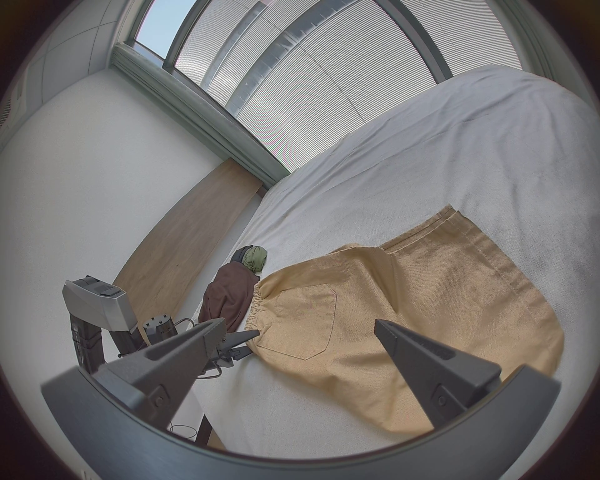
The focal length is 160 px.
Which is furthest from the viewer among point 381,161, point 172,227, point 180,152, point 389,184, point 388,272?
point 180,152

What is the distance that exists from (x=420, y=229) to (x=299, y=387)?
1.014ft

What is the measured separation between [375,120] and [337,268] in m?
0.942

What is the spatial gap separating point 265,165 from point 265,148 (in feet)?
0.548

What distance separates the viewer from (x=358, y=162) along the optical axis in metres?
0.530

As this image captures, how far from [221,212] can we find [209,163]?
510 mm

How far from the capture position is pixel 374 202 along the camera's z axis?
0.341m

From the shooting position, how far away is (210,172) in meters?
1.125

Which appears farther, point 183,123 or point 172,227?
point 183,123

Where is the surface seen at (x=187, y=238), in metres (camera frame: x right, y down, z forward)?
(-0.696, -0.013, 0.889)

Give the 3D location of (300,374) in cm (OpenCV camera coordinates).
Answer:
(0.1, 16.9, 16.9)

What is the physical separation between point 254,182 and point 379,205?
4.152 feet

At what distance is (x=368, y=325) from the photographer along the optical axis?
0.573 feet

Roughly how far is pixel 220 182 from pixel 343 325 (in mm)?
1305

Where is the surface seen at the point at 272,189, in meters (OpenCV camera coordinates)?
(-0.236, -0.440, 1.352)

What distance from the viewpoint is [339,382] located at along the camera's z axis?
0.424 feet

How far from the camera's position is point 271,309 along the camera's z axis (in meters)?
0.322

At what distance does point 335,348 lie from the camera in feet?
0.584

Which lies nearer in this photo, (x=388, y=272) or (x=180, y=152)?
(x=388, y=272)

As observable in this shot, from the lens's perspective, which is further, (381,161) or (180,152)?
(180,152)

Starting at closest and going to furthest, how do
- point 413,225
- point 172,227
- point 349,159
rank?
point 413,225, point 349,159, point 172,227

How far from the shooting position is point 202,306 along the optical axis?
1.685 ft

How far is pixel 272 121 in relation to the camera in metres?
1.090
